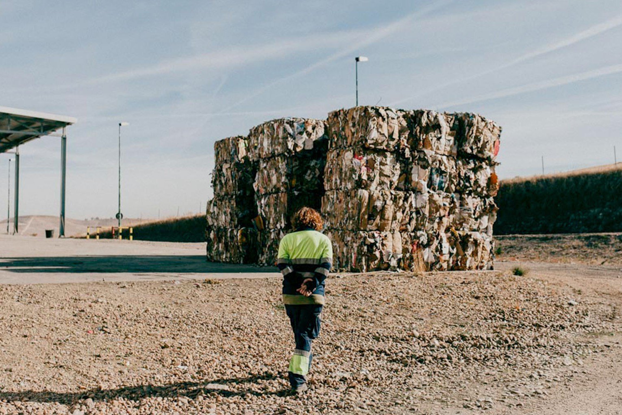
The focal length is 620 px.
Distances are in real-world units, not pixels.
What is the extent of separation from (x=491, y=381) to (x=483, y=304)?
4.64 metres

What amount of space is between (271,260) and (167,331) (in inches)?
329

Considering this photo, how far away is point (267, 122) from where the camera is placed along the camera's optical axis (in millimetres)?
17234

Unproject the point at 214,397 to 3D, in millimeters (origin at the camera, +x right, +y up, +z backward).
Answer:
(-949, -1863, -6047)

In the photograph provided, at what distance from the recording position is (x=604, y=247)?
24.5 metres

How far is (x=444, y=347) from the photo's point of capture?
836 cm

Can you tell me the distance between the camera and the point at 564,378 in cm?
672

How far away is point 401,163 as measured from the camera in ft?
50.3

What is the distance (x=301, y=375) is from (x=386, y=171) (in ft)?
30.9

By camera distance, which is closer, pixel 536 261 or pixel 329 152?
pixel 329 152

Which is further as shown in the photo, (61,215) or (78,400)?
(61,215)

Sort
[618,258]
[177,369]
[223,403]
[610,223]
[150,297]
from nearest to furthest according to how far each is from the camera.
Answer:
[223,403] < [177,369] < [150,297] < [618,258] < [610,223]

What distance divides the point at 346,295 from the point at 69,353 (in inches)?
209

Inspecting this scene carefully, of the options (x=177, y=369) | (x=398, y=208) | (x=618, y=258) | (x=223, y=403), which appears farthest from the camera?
(x=618, y=258)

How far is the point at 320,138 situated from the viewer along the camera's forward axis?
55.2 feet

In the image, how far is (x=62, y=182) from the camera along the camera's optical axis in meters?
39.2

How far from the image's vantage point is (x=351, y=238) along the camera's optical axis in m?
14.9

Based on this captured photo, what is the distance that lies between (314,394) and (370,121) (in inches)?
370

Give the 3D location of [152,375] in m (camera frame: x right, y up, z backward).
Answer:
(-1.76, -1.85, -6.80)

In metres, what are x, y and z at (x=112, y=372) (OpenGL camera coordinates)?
(-2.22, -1.85, -6.88)

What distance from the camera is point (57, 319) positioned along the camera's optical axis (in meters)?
9.18

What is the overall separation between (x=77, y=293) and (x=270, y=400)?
6360 millimetres
